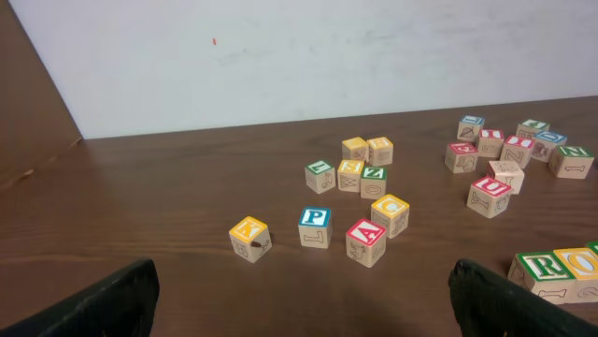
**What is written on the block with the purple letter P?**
The letter P on that block is on a blue face, not purple.

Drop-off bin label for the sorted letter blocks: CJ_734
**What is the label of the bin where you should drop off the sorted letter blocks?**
The drop-off bin for the sorted letter blocks is labelled CJ_734.

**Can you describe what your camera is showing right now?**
I see a dark brown wooden surface with many wooden letter blocks scattered on it, mostly toward the middle and right. Their faces are coloured red, green, blue and yellow. A plain white wall stands behind the surface, and dark gripper fingers show at the lower left and lower right.

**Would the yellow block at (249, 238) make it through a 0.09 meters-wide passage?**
yes

